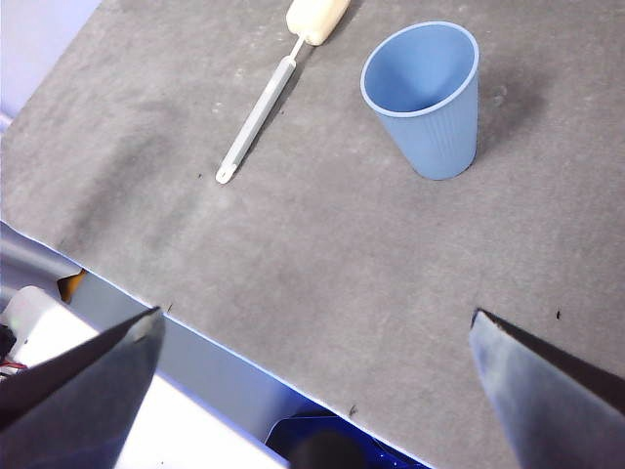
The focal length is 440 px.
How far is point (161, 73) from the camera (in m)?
0.641
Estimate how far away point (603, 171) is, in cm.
33.2
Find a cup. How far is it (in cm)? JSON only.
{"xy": [420, 75], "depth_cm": 35.9}
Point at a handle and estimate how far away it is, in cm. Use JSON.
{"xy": [285, 68], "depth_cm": 51.5}
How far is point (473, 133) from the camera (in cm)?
33.8
